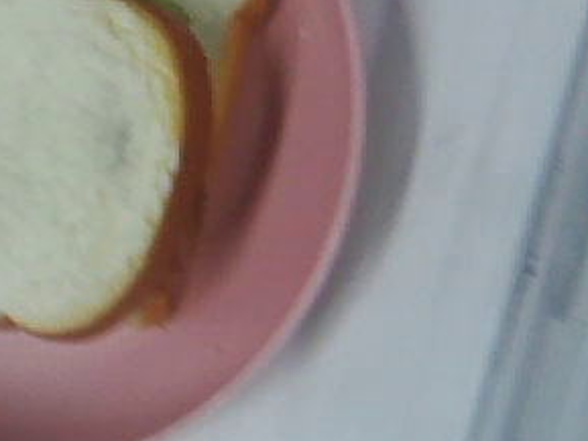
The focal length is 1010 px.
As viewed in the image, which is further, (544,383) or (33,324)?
(544,383)

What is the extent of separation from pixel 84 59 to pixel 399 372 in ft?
0.418

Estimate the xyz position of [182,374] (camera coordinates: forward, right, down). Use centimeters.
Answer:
(30.7, -3.4, 4.7)

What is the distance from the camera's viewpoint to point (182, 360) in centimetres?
30.9

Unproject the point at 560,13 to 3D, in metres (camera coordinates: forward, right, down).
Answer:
(0.294, 0.076, -0.059)

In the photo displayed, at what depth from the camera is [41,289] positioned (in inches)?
10.65

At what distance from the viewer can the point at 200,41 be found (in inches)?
11.37

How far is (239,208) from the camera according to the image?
310mm

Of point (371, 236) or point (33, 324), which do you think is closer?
point (33, 324)

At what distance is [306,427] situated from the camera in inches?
12.15

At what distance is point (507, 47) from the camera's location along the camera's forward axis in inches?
11.69

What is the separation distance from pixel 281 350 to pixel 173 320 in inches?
1.36

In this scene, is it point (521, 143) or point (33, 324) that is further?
point (521, 143)

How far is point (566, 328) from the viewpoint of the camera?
292mm

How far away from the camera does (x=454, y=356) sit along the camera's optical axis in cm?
29.9

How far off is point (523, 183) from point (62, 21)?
136 millimetres

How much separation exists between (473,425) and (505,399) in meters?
0.013

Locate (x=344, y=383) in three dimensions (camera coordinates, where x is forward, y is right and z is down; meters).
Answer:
(0.306, 0.015, 0.050)

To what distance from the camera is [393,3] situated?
0.304 metres

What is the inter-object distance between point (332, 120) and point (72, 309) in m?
0.089

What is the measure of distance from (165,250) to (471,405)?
0.102 metres
